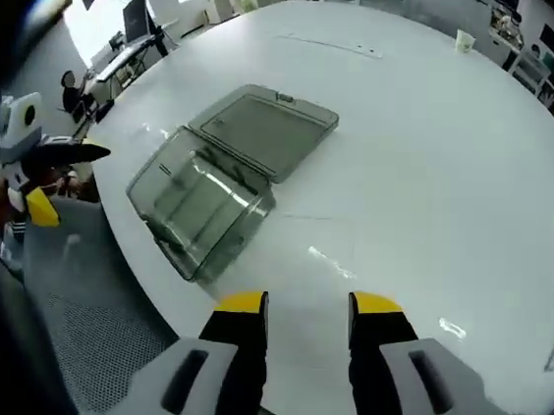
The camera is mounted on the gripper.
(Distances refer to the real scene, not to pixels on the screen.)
So how far is the point at (175, 127) from the point at (429, 295)? Tell me briefly.
Looks like 43.6 cm.
Pick the nearer of the point at (175, 127) and the point at (429, 295). Tell me briefly.
the point at (429, 295)
Checking: how far is the point at (204, 62) from my camera right now? Tell me briefly.
Around 42.5 cm.
Is the point at (352, 224) nearer the camera than the point at (181, 216), or is it the reverse? Answer in a sentence.
The closer one is the point at (352, 224).
What's the straight distance from the point at (209, 102) over to the point at (181, 216)? Answer in a sentence.
It's about 21.7 cm.
Is the point at (209, 102) at less than 60 cm from the camera? Reply YES or NO.
YES
The point at (316, 277) — depth? Answer in a sentence.
I'd say 18.3 cm.
